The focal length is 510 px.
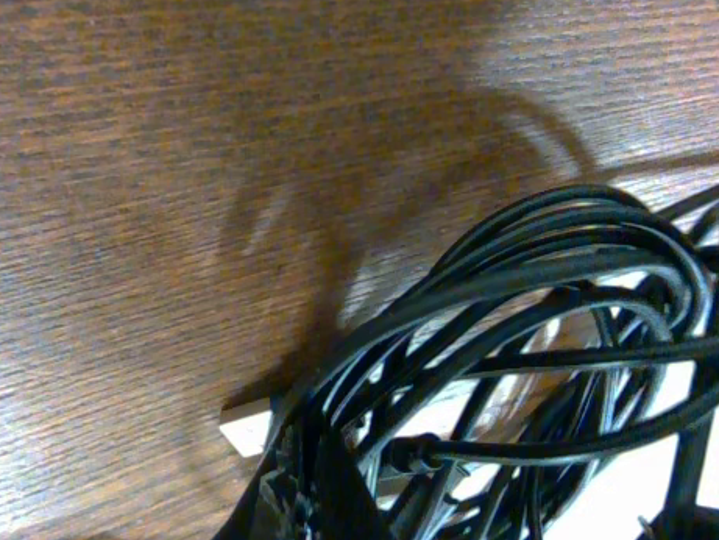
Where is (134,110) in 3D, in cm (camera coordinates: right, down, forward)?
(-3.4, -2.4, 7.5)

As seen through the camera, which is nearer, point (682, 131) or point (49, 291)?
point (49, 291)

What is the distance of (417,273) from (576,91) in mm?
50

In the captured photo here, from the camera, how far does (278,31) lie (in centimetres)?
7.9

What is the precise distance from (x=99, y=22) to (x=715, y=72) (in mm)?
131

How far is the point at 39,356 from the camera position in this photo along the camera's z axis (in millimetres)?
85

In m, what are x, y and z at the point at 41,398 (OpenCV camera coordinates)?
(-0.058, 0.024, 0.088)

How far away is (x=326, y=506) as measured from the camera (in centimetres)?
6.4

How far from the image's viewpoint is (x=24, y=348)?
83mm

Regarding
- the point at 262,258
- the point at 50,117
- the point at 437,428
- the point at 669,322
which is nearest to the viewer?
the point at 50,117

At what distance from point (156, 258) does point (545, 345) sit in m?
0.10

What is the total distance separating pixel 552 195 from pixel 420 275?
3.2 centimetres

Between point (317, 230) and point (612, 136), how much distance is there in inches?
2.83

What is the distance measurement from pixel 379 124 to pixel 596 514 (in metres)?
0.19

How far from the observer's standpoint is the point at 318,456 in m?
0.08

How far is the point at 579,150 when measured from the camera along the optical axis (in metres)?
0.12

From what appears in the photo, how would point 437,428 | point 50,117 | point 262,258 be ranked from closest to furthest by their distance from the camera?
point 50,117
point 262,258
point 437,428

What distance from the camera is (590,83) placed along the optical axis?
0.357 ft

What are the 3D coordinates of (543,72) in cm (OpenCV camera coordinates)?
(3.6, -3.9, 10.3)

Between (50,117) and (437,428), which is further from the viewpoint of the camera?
(437,428)

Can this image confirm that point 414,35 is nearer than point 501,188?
Yes

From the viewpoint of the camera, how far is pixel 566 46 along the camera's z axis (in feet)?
0.34

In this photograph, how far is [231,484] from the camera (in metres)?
0.12
